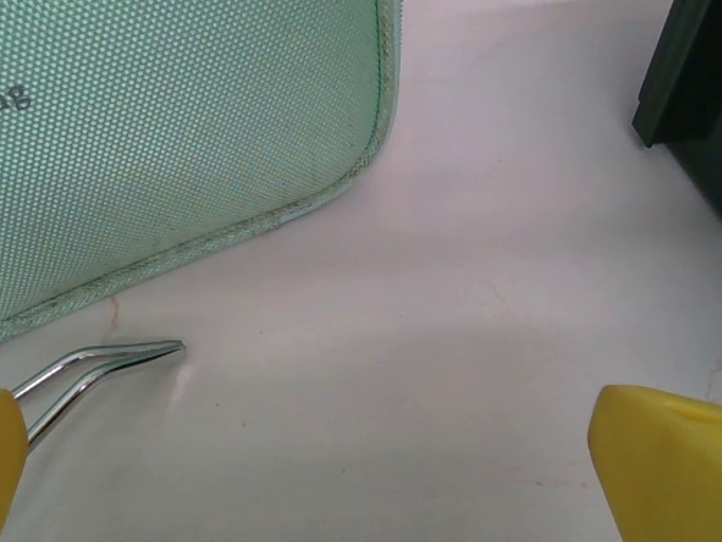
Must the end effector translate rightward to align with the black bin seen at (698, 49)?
yes
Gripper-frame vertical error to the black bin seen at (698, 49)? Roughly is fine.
up 4 cm
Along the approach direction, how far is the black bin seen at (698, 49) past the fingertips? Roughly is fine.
11 cm
